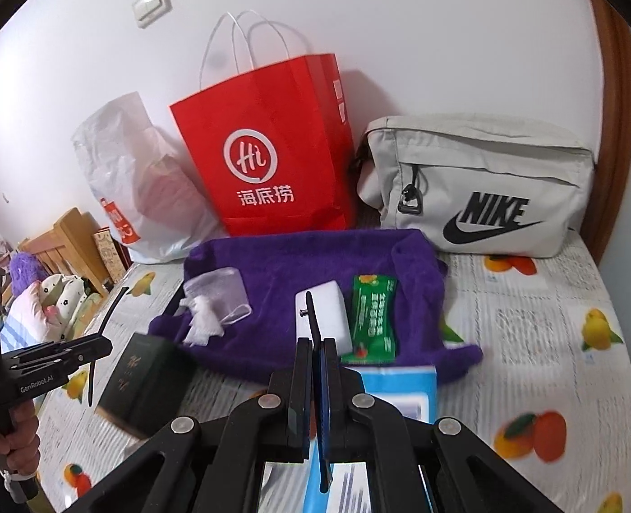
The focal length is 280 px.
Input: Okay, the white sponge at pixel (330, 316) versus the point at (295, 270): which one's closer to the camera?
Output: the white sponge at pixel (330, 316)
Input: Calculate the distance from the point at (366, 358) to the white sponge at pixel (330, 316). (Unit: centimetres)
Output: around 5.6 centimetres
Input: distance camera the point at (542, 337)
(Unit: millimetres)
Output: around 223 millimetres
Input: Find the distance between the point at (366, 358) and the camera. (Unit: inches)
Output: around 10.2 inches
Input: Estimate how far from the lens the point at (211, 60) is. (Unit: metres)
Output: around 0.380 metres
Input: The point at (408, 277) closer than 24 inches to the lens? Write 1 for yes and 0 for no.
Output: 1
